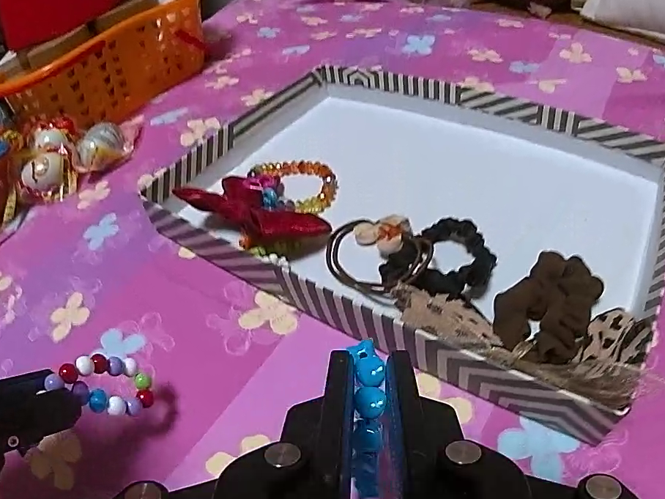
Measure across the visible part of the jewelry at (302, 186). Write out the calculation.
Actual size ~ 5.5 cm
Edge pixels: (261, 184), (336, 189)
Size in the image = sqrt((336 - 261)**2 + (189 - 184)**2) = 75 px
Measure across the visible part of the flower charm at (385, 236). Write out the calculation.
Actual size ~ 3.4 cm
Edge pixels: (359, 244), (411, 229)
Size in the image = sqrt((411 - 359)**2 + (244 - 229)**2) = 54 px
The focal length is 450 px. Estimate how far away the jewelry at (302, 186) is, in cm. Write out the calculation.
Distance = focal length * actual size / size in the image = 450 * 5.5 / 75 = 33.0 cm
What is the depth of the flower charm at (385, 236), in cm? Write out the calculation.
Distance = focal length * actual size / size in the image = 450 * 3.4 / 54 = 28.3 cm
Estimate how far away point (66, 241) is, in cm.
33.5
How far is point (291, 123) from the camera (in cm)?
40.9
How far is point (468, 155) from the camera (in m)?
0.340
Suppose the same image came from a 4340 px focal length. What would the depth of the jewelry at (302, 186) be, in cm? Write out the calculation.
Distance = focal length * actual size / size in the image = 4340 * 5.5 / 75 = 318.3 cm
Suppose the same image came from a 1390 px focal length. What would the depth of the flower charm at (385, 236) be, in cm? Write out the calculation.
Distance = focal length * actual size / size in the image = 1390 * 3.4 / 54 = 87.5 cm
